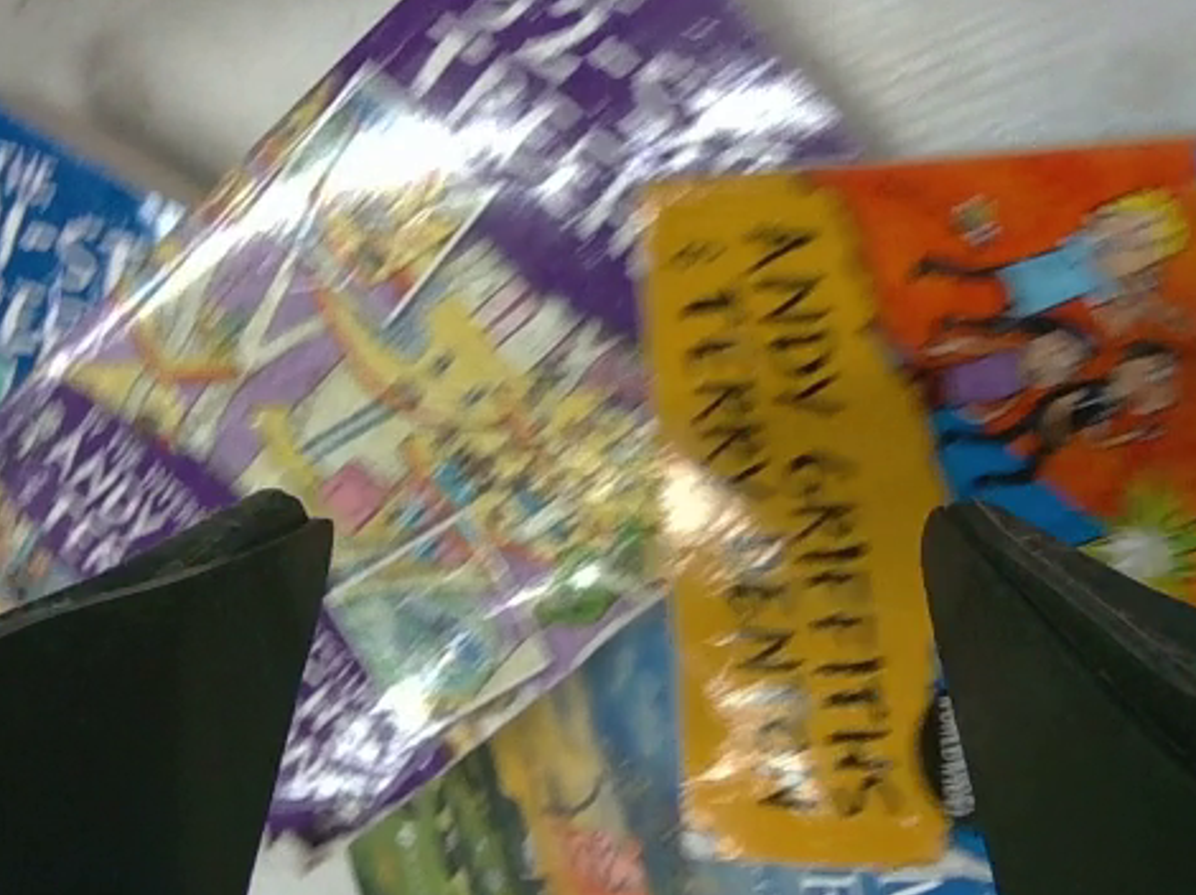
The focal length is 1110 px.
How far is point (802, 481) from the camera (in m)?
0.20
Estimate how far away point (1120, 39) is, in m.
0.21
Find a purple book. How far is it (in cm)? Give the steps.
Pixel: (360, 354)
Edge pixels: (252, 159), (644, 551)
Size in the image = √((644 − 252)² + (551 − 159)²) = 554 px
Actual size ≈ 11.8 cm
Depth = focal length × actual size / size in the image = 1110 × 11.8 / 554 = 23.6 cm
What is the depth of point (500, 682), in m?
0.24
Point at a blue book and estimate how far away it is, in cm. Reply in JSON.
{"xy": [52, 202], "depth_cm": 27.0}
